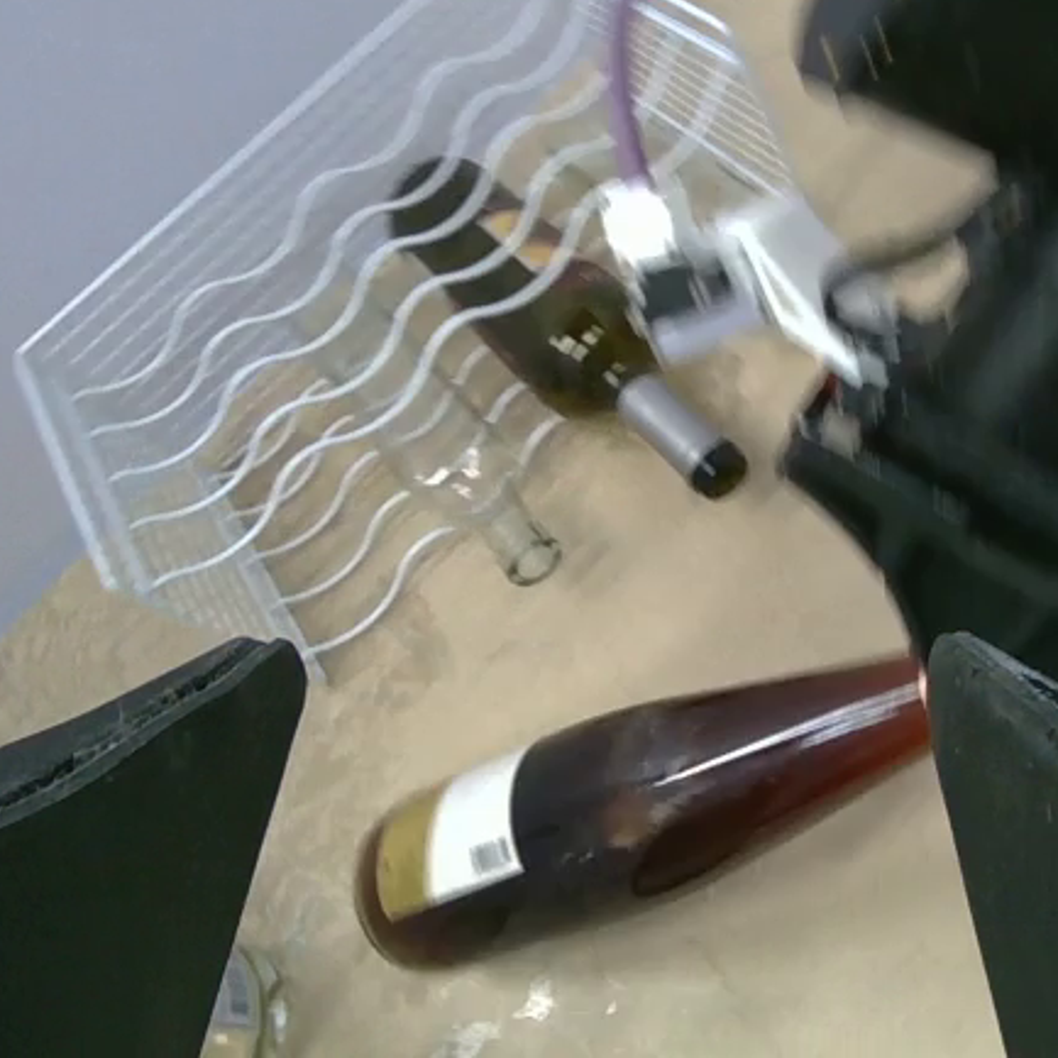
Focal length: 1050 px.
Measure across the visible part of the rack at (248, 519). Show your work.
True span ≈ 23.1 cm
Opposite edges: (245, 147), (529, 463)
Span in the image = sqrt((529 - 245)^2 + (463 - 147)^2) = 425 px
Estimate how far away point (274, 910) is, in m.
0.515
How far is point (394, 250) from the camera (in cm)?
60.4
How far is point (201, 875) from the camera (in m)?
0.118
